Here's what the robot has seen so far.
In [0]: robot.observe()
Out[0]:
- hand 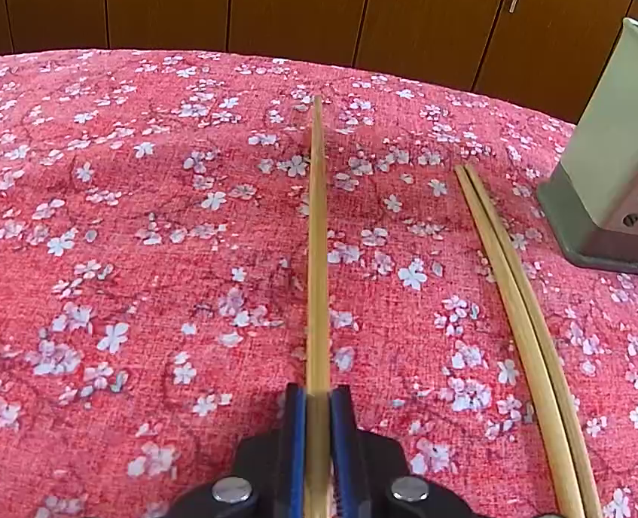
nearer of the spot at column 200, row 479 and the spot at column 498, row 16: the spot at column 200, row 479
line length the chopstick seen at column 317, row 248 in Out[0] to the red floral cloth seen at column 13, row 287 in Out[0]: 0.110 meters
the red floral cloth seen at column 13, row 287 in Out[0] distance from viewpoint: 0.136 meters
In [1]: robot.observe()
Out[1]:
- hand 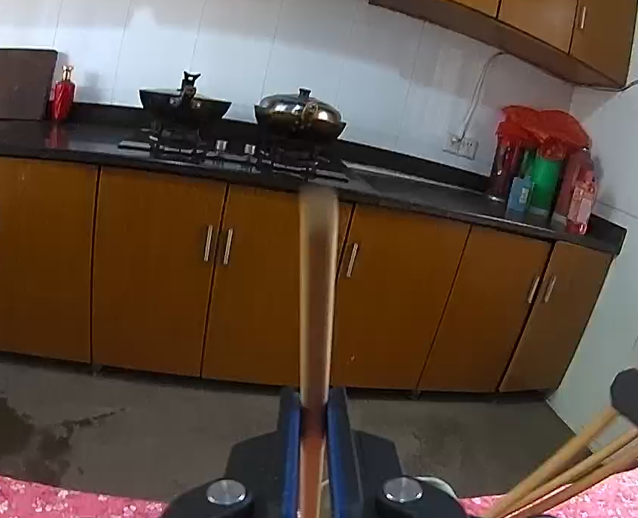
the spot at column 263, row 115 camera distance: 1.492 meters
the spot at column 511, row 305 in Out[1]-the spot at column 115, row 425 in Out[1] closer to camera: the spot at column 115, row 425 in Out[1]
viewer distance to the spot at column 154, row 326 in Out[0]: 0.137 meters
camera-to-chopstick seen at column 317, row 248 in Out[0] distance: 0.166 meters
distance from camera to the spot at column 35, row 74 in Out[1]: 1.477 meters
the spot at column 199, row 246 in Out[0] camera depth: 0.161 meters
